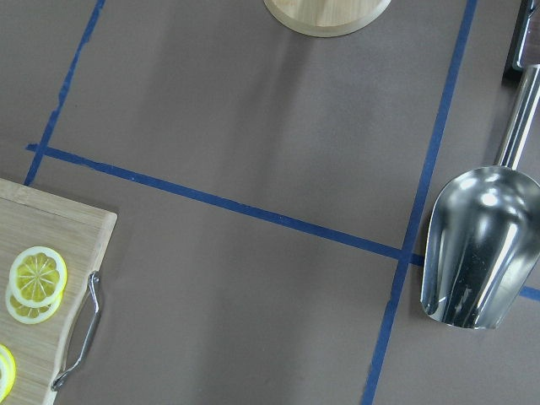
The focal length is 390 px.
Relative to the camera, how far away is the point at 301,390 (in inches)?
14.31

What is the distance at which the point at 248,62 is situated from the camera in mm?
420

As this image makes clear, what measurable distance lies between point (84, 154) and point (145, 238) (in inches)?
4.56

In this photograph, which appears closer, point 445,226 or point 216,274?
point 445,226

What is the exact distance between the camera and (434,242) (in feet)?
1.15

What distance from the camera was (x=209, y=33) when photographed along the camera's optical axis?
43.0cm

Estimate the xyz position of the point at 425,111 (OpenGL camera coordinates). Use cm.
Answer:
(15.6, 9.0, -39.3)

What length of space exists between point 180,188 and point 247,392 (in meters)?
0.21

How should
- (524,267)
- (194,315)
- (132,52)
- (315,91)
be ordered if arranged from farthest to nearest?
(132,52)
(315,91)
(194,315)
(524,267)

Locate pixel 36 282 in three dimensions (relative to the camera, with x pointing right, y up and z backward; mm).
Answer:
(-229, -79, -380)

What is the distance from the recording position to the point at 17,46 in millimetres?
450

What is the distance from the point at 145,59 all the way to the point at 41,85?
0.12 meters

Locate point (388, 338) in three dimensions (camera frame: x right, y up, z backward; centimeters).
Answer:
(10.9, -12.8, -36.3)

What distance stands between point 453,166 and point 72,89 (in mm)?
414

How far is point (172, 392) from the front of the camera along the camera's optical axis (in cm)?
37.4

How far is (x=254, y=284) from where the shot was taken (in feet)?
1.25

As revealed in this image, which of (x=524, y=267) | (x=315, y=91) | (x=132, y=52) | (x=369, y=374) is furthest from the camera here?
(x=132, y=52)

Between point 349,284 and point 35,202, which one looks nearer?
point 349,284

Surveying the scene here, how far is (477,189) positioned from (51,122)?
437 mm

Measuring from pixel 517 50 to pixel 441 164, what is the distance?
13.5 centimetres

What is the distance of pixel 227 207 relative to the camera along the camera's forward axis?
0.40m

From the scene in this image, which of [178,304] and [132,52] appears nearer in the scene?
[178,304]

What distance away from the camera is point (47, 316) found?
37.8cm
